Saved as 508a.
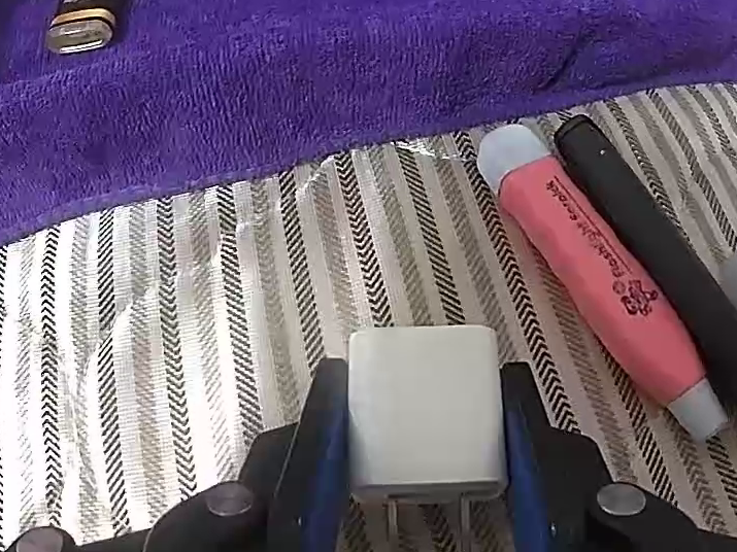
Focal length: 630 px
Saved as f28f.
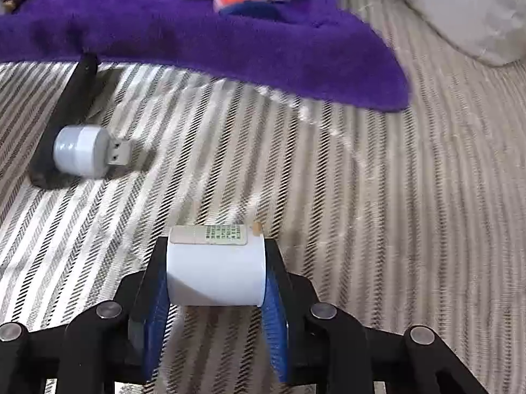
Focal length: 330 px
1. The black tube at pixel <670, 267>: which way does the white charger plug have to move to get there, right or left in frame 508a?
Right
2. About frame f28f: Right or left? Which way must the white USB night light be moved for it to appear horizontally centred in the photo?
Right
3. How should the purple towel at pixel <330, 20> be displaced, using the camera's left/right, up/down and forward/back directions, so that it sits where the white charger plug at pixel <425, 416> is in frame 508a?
0.021 m to the right, 0.076 m down and 0.035 m back
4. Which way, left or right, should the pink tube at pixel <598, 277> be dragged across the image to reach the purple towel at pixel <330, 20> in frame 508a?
Left
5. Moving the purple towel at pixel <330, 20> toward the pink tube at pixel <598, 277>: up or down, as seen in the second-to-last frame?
Down
